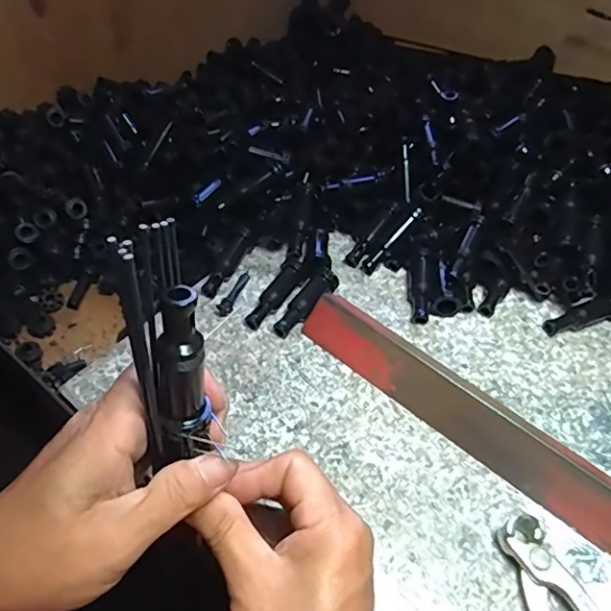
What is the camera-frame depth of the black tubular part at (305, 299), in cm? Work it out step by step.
Edge pixels: (333, 273), (275, 333)
True size across the view ≈ 6.7 cm
Apparent size = √((333 - 275)² + (333 - 273)²) = 83 px
Focal length ≈ 550 px
Depth = focal length · true size / apparent size = 550 · 6.7 / 83 = 44.4 cm
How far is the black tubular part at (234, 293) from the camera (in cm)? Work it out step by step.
Edge pixels: (249, 275), (218, 315)
True size across the view ≈ 4.1 cm
Apparent size = √((249 - 218)² + (315 - 275)²) = 51 px
Depth = focal length · true size / apparent size = 550 · 4.1 / 51 = 44.2 cm
